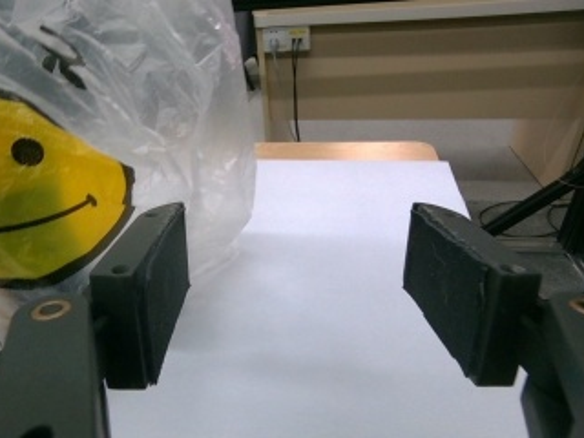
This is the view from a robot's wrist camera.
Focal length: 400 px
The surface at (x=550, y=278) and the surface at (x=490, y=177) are 0.65 m apart.
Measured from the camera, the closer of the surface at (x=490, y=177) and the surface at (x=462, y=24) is the surface at (x=462, y=24).
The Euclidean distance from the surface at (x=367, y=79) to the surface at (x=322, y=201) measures 1.23 m.
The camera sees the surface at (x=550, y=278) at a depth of 1.25 m.
